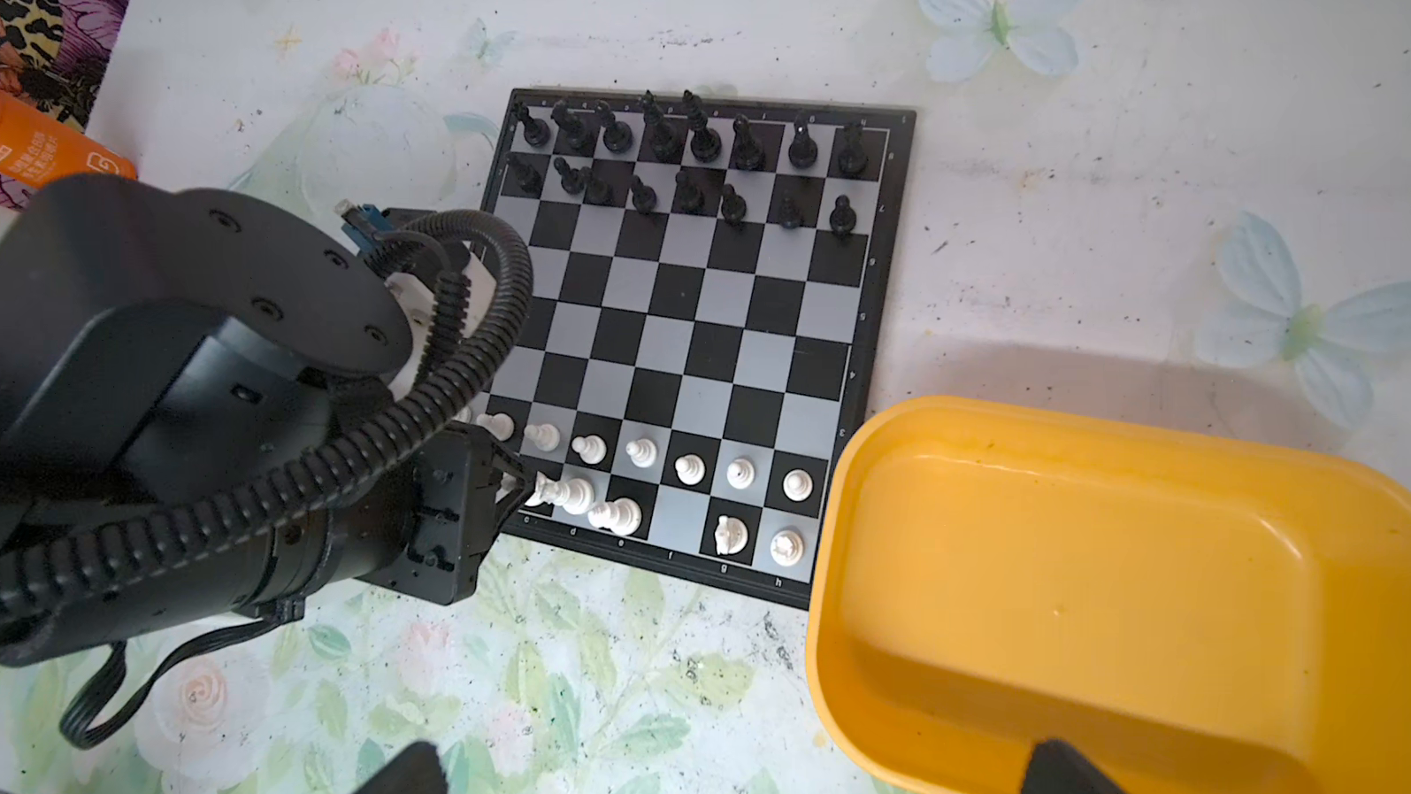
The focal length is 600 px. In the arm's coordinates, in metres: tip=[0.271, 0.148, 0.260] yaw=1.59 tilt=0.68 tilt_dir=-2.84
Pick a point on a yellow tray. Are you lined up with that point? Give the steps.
Yellow tray: at (1144, 607)
Spot straight below the gripper: (818, 628)
Error right in the image ≈ 0.161 m
Error up in the image ≈ 0.006 m
Image right, in the arm's axes = (cos(yaw), sin(yaw)) = (cos(1.59), sin(1.59)) = (-0.019, 1.000)
Image up, in the arm's axes = (-sin(yaw), cos(yaw)) = (-1.000, -0.019)
Move = error right * image right + error up * image up = 0.161 * (-0.019, 1.000) + 0.006 * (-1.000, -0.019) = (-0.009, 0.161) m
Goal = tip + move = (0.271, 0.148) + (-0.009, 0.161) = (0.262, 0.309) m
Distance to move = sqrt((-0.009)^2 + 0.161^2) = 0.161 m
Lined up (within 0.02 m)? 0.161 >= 0.02, so no
